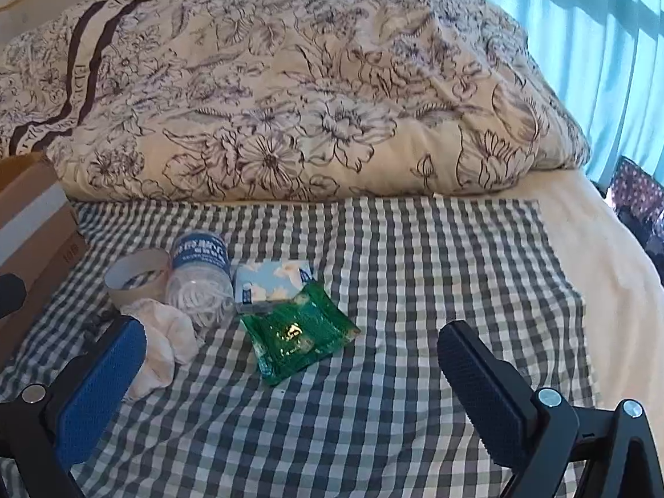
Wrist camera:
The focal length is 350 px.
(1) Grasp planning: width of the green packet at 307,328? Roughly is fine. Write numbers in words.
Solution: eight centimetres
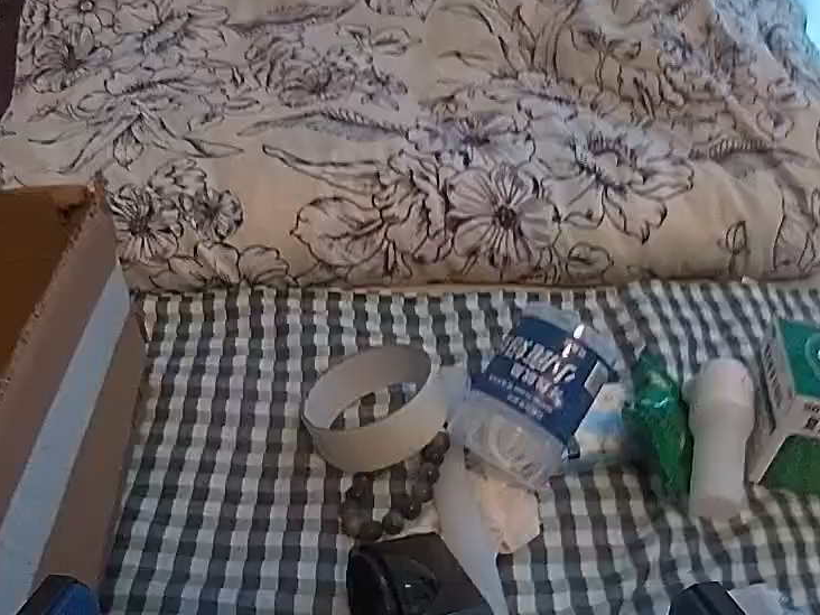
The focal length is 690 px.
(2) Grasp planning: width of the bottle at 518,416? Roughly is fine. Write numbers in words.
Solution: six centimetres
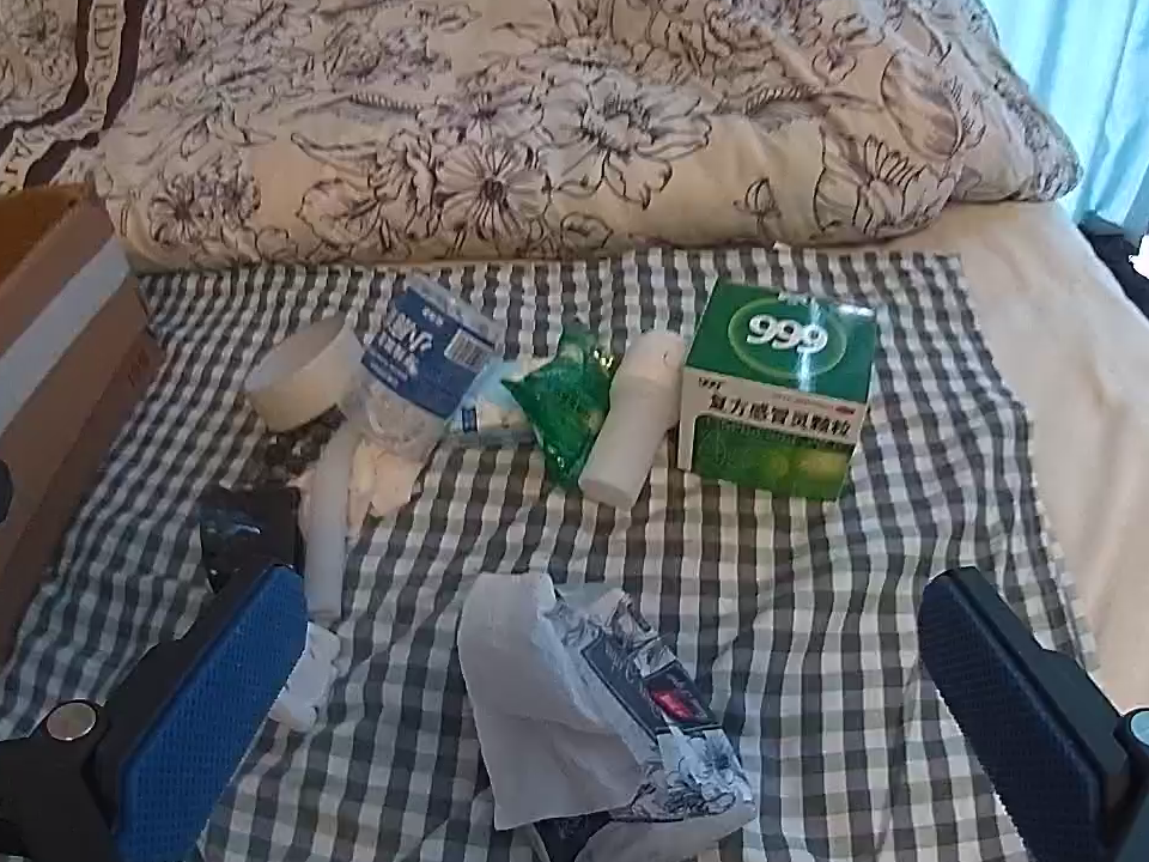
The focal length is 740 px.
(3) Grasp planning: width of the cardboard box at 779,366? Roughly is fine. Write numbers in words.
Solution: nine centimetres
